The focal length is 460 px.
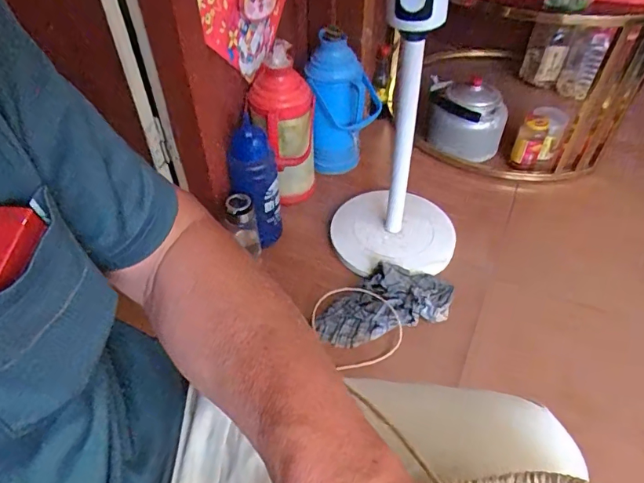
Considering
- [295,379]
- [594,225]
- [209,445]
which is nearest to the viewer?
[295,379]

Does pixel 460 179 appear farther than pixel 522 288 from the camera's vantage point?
Yes

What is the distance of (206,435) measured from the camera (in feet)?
1.26

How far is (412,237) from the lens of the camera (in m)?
1.08

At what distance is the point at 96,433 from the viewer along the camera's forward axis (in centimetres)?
29.6

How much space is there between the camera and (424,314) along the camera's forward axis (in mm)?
955

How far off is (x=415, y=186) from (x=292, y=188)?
1.172 feet

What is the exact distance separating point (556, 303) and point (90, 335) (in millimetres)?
1014

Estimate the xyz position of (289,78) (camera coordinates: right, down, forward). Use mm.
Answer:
(-69, -352, 994)

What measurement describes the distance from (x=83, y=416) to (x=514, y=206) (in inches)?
45.16

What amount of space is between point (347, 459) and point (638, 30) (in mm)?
1302

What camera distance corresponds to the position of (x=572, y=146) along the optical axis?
1.28 m

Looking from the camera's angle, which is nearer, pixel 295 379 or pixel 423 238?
pixel 295 379

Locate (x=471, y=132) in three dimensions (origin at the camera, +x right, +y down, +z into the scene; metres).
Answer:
(0.402, -0.293, 1.244)

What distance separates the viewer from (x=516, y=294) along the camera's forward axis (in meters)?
1.06

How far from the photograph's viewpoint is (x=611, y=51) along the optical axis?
1.18 m

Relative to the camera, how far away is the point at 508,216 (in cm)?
120.1

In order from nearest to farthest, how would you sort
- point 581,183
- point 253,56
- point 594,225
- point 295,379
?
point 295,379, point 253,56, point 594,225, point 581,183

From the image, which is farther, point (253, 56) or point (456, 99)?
point (456, 99)

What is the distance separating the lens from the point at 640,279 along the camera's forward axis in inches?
40.14

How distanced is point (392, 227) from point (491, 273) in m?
0.26

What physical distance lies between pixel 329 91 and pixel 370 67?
264 millimetres

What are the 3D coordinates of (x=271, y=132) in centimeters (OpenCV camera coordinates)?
(-11.4, -24.5, 103.3)
